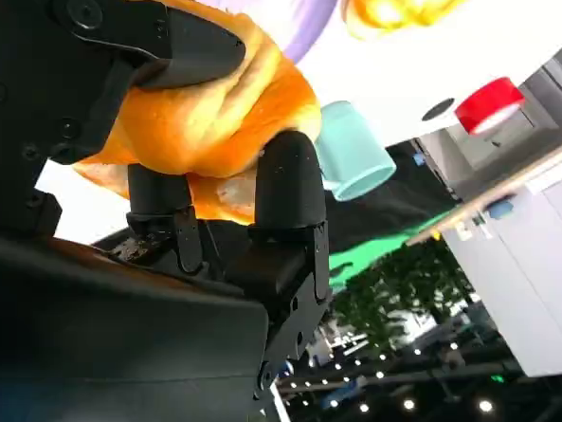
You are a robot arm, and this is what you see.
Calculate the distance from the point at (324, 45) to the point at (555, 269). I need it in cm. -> 215.8 centimeters
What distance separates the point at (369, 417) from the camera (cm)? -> 448.9 centimeters
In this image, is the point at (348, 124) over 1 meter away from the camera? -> No
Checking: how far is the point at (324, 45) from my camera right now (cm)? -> 32.5 centimeters
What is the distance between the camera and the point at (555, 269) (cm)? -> 192.0 centimeters
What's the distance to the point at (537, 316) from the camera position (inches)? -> 82.1 inches
